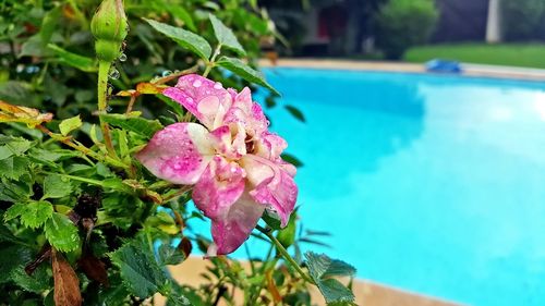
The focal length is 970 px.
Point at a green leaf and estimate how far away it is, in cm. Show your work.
Position in the image: (184, 38)
Edges: (144, 19), (210, 52)
Size in pixels = sqrt((210 - 144)^2 + (52 - 19)^2) = 74 px
True size: about 2.8 cm
Depth = focal length * true size / size in pixels = 970 * 2.8 / 74 = 36.7 cm
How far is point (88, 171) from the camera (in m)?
0.355
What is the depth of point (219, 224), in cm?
28.7
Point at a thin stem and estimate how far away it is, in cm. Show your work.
Position in the image: (104, 103)
Edges: (101, 61), (108, 154)
Size in pixels = sqrt((108 - 101)^2 + (154 - 61)^2) = 93 px
True size: about 3.0 cm
Depth = focal length * true size / size in pixels = 970 * 3.0 / 93 = 31.3 cm
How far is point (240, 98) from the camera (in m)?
0.309
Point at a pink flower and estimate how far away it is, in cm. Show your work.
Position in the image: (223, 159)
Edges: (178, 81), (256, 222)
Size in pixels = sqrt((256 - 178)^2 + (222 - 81)^2) = 161 px
True size: about 4.8 cm
Depth = focal length * true size / size in pixels = 970 * 4.8 / 161 = 28.9 cm
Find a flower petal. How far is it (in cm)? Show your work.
Position in the image: (178, 153)
Edges: (142, 163), (210, 144)
Size in pixels = sqrt((210 - 142)^2 + (163 - 144)^2) = 71 px
True size: about 2.1 cm
Depth = focal length * true size / size in pixels = 970 * 2.1 / 71 = 28.7 cm
